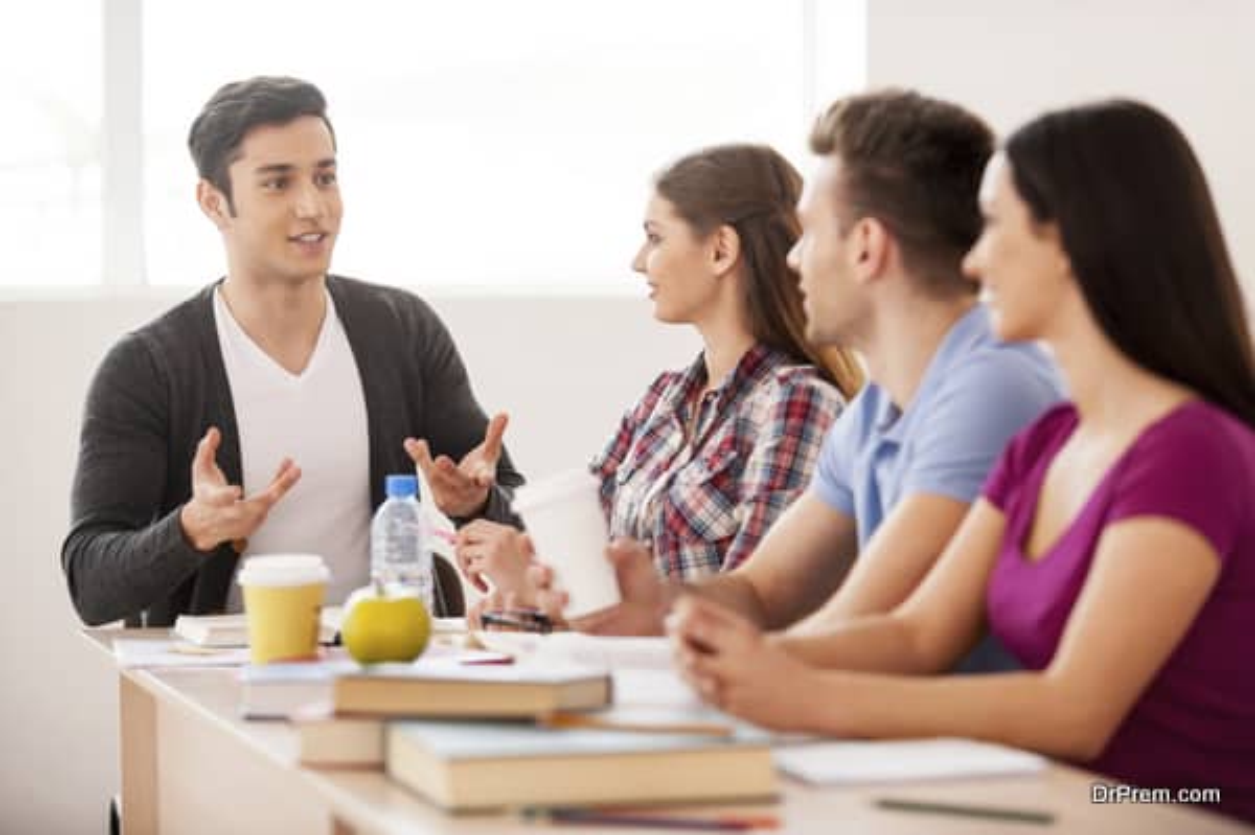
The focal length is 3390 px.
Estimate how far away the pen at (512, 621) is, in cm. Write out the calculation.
Edges: (478, 617), (553, 624)
Actual span across the line of sight ≈ 7.7 cm
Span in pixels = √((553 − 478)² + (624 − 617)²) = 75 px
Distance = focal length × actual span ÷ span in pixels = 3390 × 7.7 ÷ 75 = 348.0 cm
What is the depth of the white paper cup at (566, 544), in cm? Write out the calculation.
Edges: (549, 476), (595, 613)
Actual span across the line of sight ≈ 13.2 cm
Span in pixels = √((595 − 549)² + (613 − 476)²) = 145 px
Distance = focal length × actual span ÷ span in pixels = 3390 × 13.2 ÷ 145 = 308.6 cm
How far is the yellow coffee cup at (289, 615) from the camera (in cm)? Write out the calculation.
Edges: (282, 554), (282, 662)
Actual span across the line of sight ≈ 10.2 cm
Span in pixels = 662 − 554 = 108 px
Distance = focal length × actual span ÷ span in pixels = 3390 × 10.2 ÷ 108 = 320.2 cm
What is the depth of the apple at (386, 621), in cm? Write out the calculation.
Edges: (340, 625), (432, 625)
Actual span across the line of sight ≈ 8.1 cm
Span in pixels = 432 − 340 = 92 px
Distance = focal length × actual span ÷ span in pixels = 3390 × 8.1 ÷ 92 = 298.5 cm
